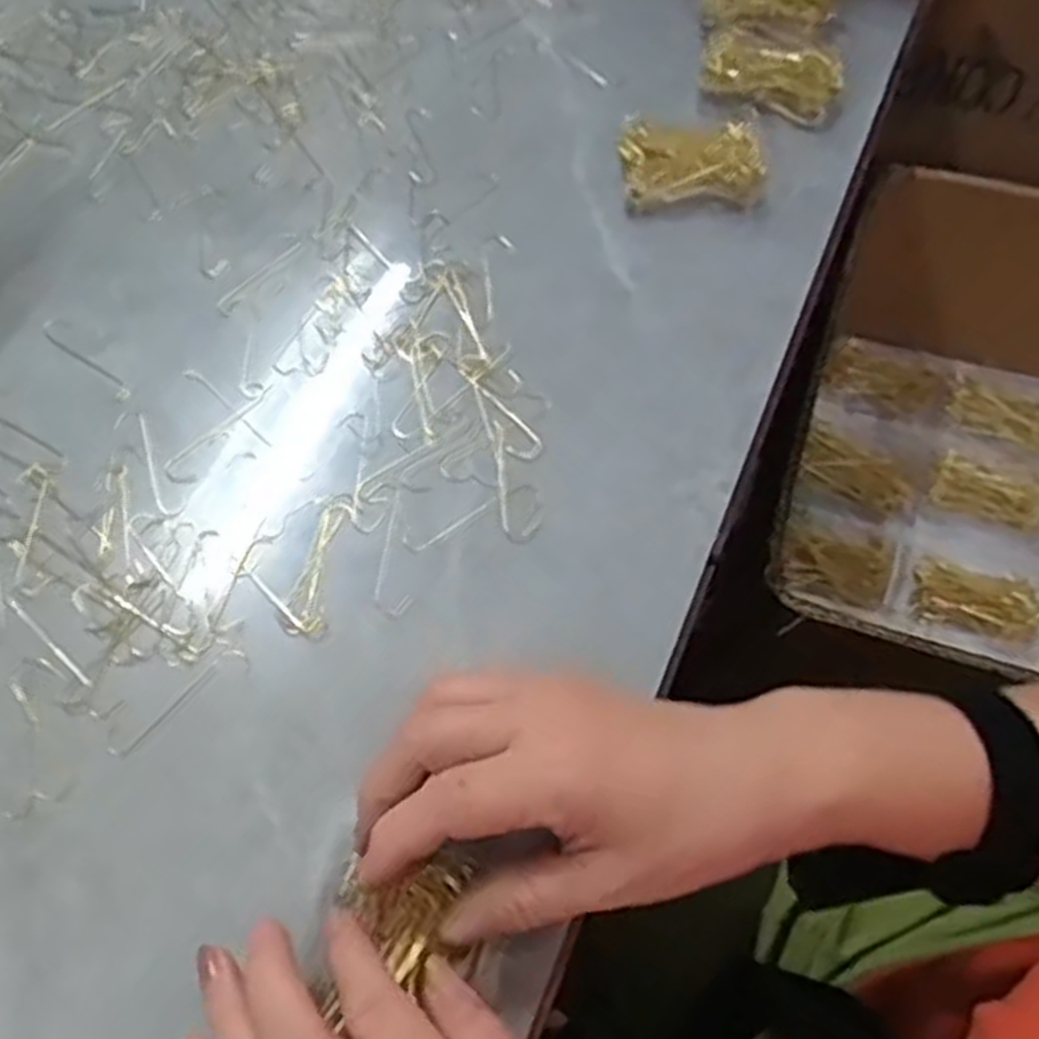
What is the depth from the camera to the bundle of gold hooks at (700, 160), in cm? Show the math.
Edges: (620, 167), (765, 159)
True size across the line of sight ≈ 7.5 cm
Size in pixels = sqrt((765 - 620)^2 + (167 - 159)^2) = 145 px
Focal length ≈ 990 px
Distance from the camera = focal length * true size / size in pixels = 990 * 7.5 / 145 = 51.2 cm
